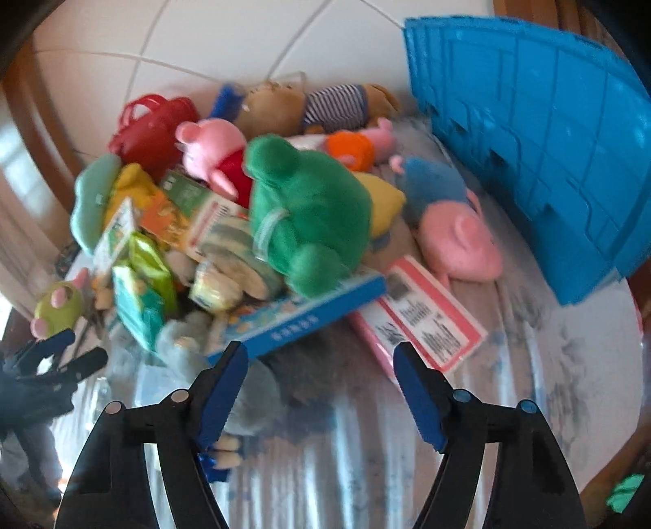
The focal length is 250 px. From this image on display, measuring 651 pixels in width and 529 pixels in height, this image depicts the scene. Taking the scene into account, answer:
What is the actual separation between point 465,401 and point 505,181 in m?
0.31

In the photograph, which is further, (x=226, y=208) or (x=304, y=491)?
(x=226, y=208)

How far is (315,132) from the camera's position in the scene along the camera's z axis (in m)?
0.53

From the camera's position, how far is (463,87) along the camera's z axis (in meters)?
0.24

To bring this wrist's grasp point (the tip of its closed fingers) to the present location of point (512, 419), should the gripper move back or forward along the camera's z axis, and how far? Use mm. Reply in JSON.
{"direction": "back", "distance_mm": 74}

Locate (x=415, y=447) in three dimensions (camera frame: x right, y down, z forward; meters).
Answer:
(0.086, 0.154, 0.178)

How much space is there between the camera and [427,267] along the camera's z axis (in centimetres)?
26.0

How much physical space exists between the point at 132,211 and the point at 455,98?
1.871 ft

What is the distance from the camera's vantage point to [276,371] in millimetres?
251

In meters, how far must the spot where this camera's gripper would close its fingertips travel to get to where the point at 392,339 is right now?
0.10

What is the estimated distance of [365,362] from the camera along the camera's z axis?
0.783ft

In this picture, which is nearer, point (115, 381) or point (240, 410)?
point (240, 410)

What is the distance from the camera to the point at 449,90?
280 millimetres

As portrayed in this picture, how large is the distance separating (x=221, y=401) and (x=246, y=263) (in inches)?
6.45

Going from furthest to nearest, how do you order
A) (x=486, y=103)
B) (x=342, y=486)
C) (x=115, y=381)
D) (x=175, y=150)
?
(x=175, y=150), (x=115, y=381), (x=486, y=103), (x=342, y=486)

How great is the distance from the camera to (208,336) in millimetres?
225

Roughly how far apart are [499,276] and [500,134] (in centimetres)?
17.9

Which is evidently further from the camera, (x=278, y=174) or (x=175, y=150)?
(x=175, y=150)

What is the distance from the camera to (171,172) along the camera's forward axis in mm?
273

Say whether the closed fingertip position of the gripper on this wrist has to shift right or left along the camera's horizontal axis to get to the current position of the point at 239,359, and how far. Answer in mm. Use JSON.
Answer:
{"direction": "left", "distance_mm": 36}

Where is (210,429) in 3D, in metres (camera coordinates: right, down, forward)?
(-0.036, 0.049, 0.065)

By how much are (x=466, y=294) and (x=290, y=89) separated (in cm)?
57.8

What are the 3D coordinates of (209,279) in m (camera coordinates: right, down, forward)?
(-0.118, 0.002, 0.249)

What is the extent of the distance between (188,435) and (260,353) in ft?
0.47

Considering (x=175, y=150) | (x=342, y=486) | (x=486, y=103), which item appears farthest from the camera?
(x=175, y=150)

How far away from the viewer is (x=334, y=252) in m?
0.18

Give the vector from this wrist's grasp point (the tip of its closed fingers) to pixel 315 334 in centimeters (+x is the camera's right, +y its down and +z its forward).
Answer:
(-0.7, 2.5, 13.8)
